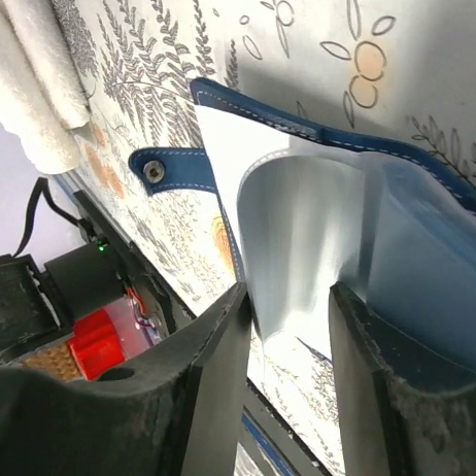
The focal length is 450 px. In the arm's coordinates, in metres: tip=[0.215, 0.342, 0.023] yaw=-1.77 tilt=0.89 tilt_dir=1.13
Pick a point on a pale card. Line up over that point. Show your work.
Pale card: at (294, 221)
Spot straight below the gripper: (289, 289)
Offset right in the image ≈ -0.001 m
Offset up in the image ≈ 0.026 m
Image right, in the arm's axes = (cos(yaw), sin(yaw)) = (cos(-1.77), sin(-1.77)) = (-0.198, -0.980)
Image up, in the arm's axes = (-sin(yaw), cos(yaw)) = (0.980, -0.198)
Move = offset right × image right + offset up × image up = -0.001 × (-0.198, -0.980) + 0.026 × (0.980, -0.198) = (0.026, -0.004) m
New position = tip + move = (0.215, 0.342) + (0.026, -0.004) = (0.241, 0.338) m
Length of the move = √(0.026² + (-0.004)²) = 0.026 m
Lined up before moving (within 0.02 m)? 0.026 ≥ 0.02, so no
